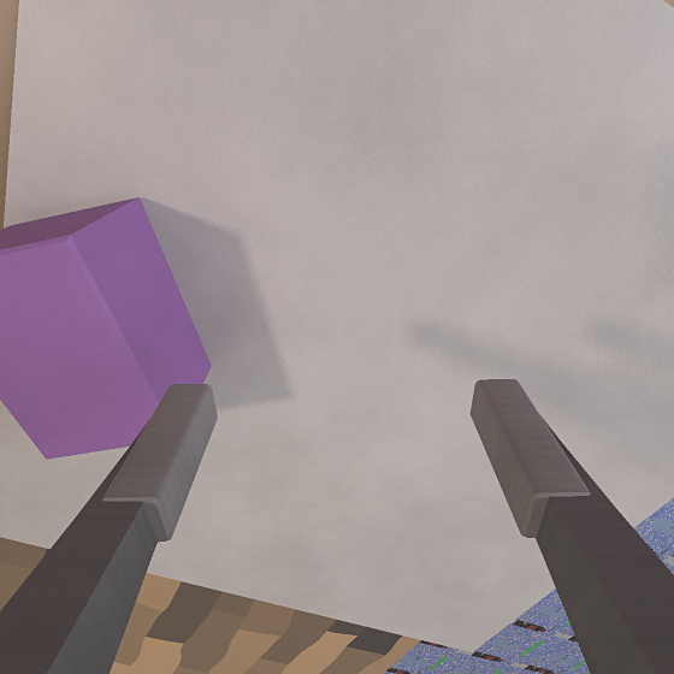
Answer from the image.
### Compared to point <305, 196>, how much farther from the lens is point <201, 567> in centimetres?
11

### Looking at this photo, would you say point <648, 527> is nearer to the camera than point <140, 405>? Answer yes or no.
no

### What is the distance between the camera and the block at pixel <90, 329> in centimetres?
12

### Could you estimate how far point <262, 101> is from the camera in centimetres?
13

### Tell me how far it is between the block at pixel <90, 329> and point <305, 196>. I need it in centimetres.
8

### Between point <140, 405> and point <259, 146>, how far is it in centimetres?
9

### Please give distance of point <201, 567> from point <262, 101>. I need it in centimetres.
25

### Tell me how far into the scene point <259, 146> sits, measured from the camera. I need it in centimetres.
14

